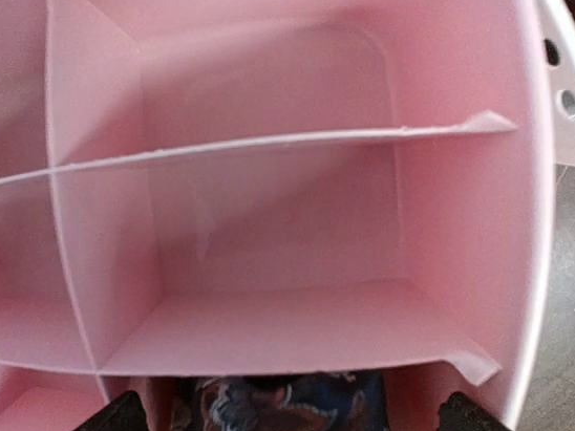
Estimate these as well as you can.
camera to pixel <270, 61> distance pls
13.8 centimeters
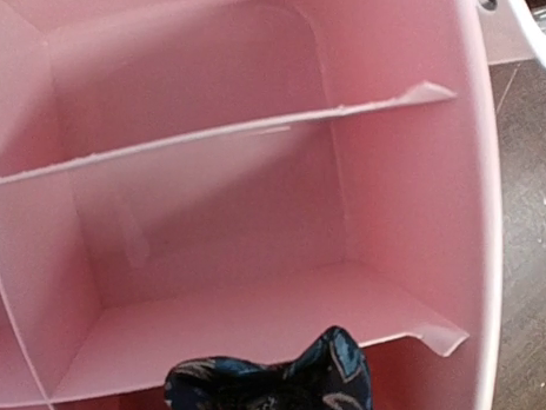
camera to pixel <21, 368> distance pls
11.0 centimeters
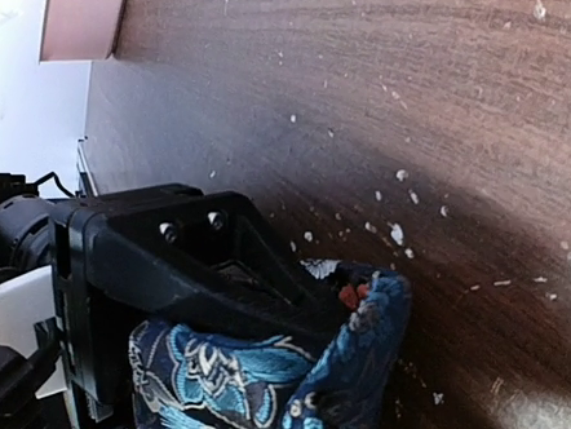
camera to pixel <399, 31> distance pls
10.9 centimeters
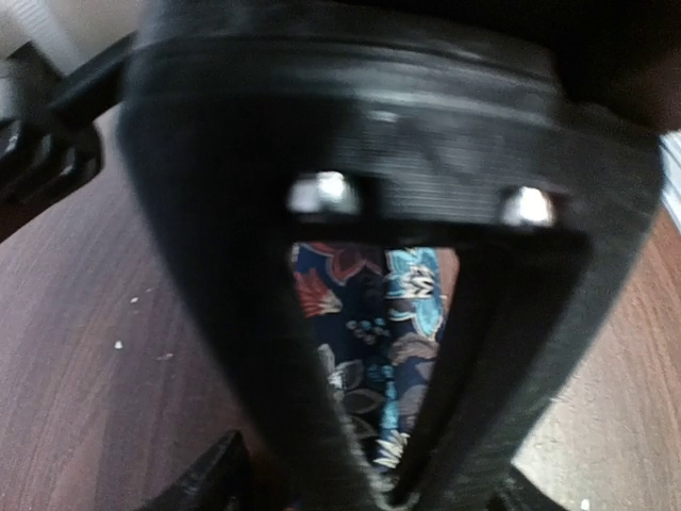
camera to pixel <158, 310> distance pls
13.1 centimeters
